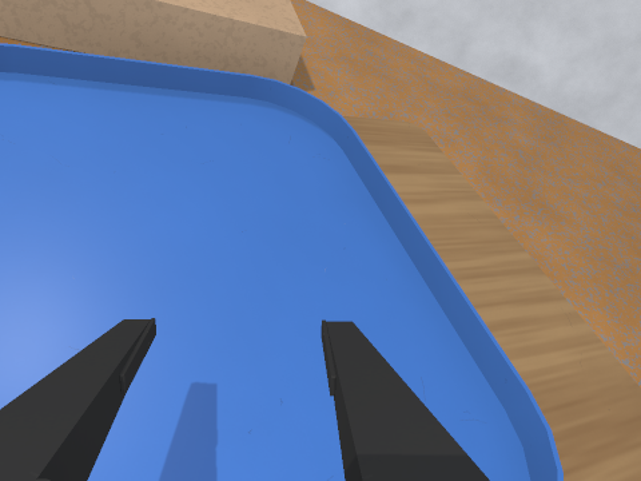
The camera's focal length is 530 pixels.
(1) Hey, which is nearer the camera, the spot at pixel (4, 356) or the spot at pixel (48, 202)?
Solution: The spot at pixel (4, 356).
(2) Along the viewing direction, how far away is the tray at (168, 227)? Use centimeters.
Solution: 21.1 centimeters.
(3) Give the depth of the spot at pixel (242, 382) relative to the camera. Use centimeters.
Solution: 17.4 centimeters.
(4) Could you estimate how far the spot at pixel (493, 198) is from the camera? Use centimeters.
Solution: 33.2 centimeters.
